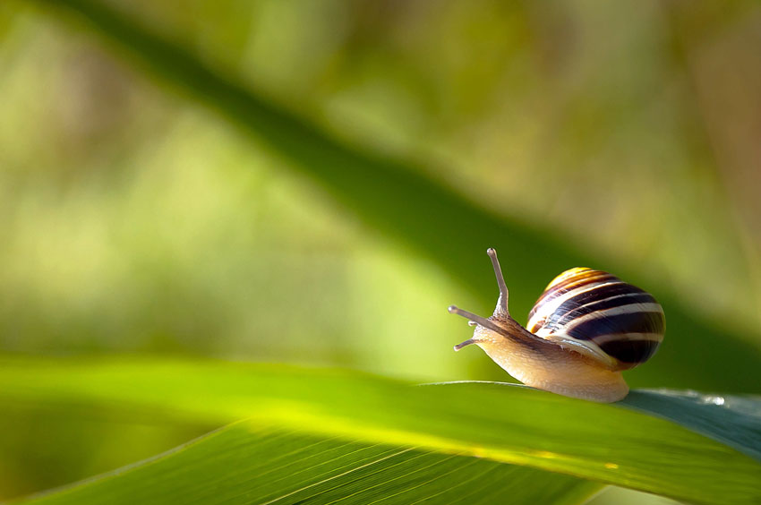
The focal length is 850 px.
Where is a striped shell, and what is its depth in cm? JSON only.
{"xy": [600, 318], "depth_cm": 12.6}
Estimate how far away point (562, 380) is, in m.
0.130
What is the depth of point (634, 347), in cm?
12.6
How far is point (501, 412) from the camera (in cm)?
8.3
